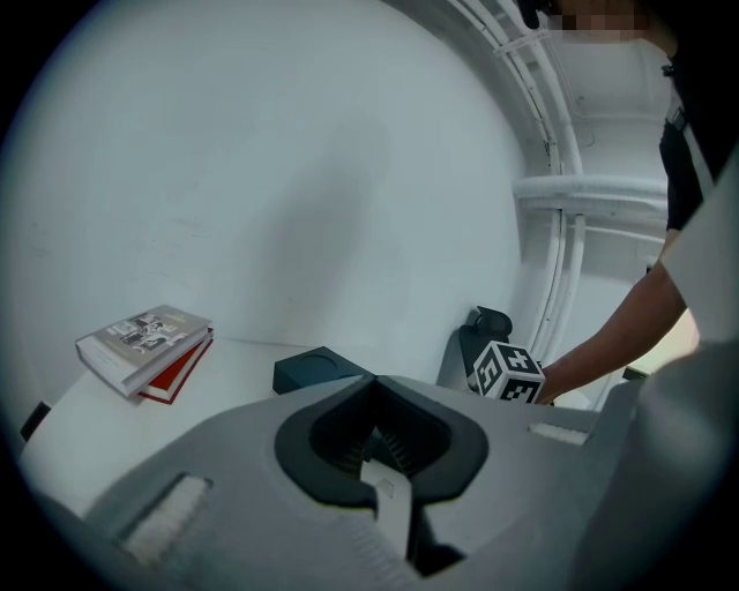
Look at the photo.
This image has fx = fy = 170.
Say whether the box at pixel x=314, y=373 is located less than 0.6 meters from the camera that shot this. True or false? True.
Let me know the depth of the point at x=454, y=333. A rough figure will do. About 95 centimeters.
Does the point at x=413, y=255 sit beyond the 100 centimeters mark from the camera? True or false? False.
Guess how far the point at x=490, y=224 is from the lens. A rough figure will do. Its depth is about 92 centimeters.
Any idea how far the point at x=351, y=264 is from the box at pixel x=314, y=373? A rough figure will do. Straight line: 35 centimeters.
